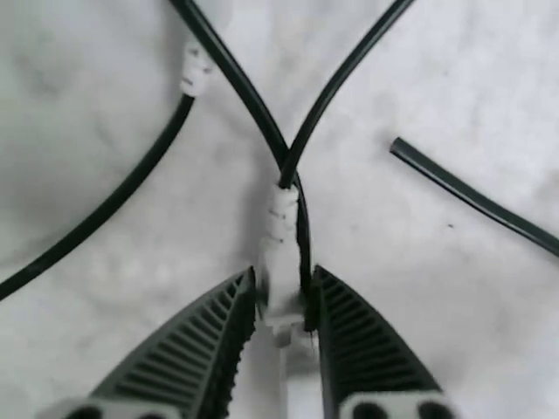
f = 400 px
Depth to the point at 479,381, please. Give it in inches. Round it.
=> 6
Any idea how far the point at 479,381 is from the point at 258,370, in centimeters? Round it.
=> 8
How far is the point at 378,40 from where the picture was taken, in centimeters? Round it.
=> 9
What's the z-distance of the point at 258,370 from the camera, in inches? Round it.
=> 6
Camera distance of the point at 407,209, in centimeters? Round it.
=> 11
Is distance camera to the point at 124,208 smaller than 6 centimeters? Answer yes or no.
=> no
